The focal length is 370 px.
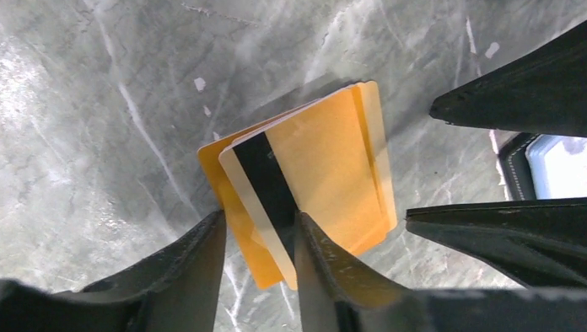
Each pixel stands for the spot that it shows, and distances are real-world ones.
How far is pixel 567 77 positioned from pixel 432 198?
0.088 metres

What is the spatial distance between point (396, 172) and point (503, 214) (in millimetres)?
69

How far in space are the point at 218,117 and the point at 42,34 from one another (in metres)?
0.057

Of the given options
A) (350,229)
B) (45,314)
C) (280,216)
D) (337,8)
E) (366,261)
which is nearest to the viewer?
(45,314)

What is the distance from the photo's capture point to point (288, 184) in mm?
144

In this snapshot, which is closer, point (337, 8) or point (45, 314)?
point (45, 314)

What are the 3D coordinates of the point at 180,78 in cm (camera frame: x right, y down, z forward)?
(-3.7, -2.9, 11.8)

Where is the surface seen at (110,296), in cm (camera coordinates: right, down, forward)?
(-3.3, 2.3, 6.2)

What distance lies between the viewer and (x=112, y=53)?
10.7 centimetres

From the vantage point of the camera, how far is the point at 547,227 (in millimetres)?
100

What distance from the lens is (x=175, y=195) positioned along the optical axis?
137mm

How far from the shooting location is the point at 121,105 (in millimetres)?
115

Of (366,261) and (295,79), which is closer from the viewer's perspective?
(295,79)

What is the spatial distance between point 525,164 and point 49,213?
0.227 meters

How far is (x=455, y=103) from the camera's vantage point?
151mm

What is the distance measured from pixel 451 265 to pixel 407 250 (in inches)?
1.85

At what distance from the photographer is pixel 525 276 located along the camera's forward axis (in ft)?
0.417

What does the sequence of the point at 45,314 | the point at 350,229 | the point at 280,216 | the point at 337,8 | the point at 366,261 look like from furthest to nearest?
the point at 366,261, the point at 350,229, the point at 280,216, the point at 337,8, the point at 45,314

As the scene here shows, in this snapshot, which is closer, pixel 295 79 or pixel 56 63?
pixel 56 63

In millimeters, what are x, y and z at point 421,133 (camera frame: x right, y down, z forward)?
(59, -15, 172)

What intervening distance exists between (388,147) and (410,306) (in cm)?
13.8

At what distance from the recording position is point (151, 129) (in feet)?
0.401

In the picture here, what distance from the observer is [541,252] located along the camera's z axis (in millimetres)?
113
